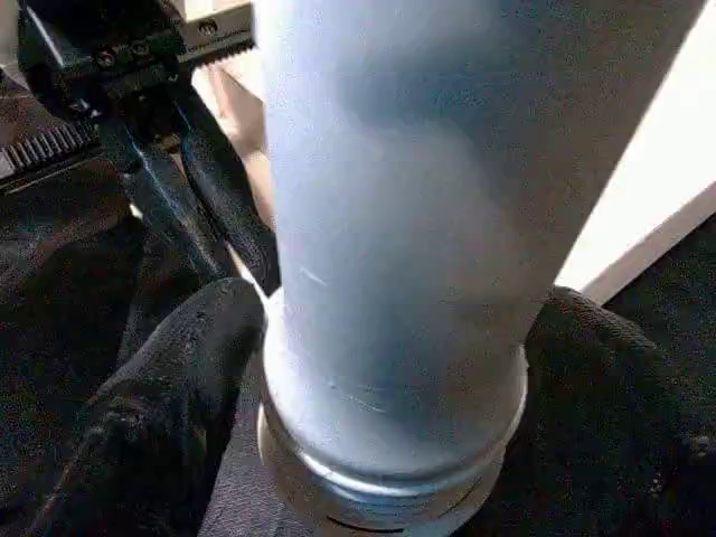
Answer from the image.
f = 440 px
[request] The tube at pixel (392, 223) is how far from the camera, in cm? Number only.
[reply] 4.6
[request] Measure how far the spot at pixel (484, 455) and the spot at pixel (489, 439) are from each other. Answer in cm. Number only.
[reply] 0.3
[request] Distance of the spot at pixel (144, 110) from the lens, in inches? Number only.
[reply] 6.9
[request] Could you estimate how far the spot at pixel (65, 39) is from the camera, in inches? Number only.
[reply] 5.9
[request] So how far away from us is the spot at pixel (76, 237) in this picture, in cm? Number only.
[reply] 21.4
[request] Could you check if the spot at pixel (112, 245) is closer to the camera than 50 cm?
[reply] Yes
